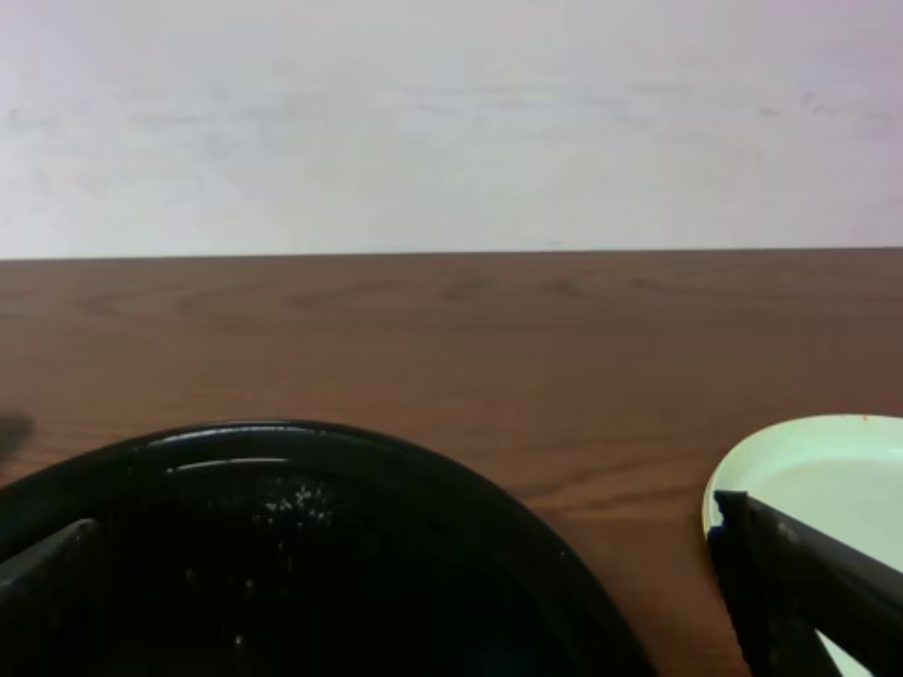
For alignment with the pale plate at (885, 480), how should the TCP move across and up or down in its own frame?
Right 0.252 metres, then down 0.127 metres.

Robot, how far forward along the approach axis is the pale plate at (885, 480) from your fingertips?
0.185 metres.

